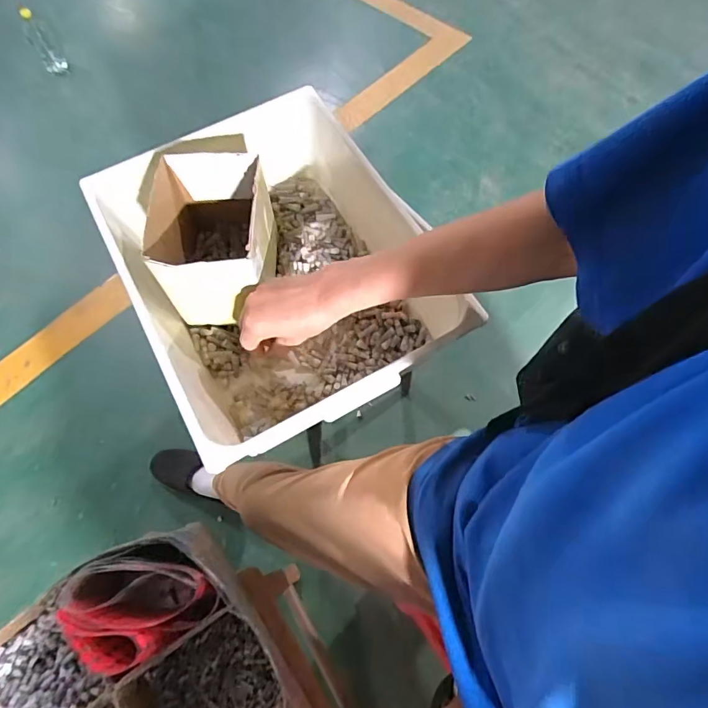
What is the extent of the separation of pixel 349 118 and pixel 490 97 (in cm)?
47.3

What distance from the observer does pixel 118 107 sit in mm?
1703

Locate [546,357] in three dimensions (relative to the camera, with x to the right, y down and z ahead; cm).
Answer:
(18.3, 0.3, 43.7)

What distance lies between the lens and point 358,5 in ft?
5.874

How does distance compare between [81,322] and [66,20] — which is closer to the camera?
[81,322]

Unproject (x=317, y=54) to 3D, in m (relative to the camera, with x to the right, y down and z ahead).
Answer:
(-0.136, -1.122, 1.722)

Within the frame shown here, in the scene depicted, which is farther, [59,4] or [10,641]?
[59,4]

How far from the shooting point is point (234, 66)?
1.679 metres

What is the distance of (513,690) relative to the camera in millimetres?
346

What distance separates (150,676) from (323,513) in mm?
264

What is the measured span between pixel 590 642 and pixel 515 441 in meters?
0.171

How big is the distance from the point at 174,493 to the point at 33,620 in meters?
0.474

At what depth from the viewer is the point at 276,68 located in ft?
5.629

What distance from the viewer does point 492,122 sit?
149.0 cm

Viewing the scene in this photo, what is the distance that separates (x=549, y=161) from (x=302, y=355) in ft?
4.287

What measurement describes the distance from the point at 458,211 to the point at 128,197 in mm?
1097

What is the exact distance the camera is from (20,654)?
0.517 meters

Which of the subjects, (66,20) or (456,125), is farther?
(66,20)

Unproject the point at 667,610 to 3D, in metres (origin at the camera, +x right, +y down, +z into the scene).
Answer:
(0.139, 0.114, 0.204)

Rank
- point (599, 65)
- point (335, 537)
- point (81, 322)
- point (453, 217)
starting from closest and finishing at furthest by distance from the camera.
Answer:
point (335, 537) → point (81, 322) → point (453, 217) → point (599, 65)

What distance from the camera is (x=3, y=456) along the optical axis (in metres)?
1.058

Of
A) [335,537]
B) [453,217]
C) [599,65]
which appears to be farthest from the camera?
[599,65]

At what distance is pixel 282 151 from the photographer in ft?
1.889
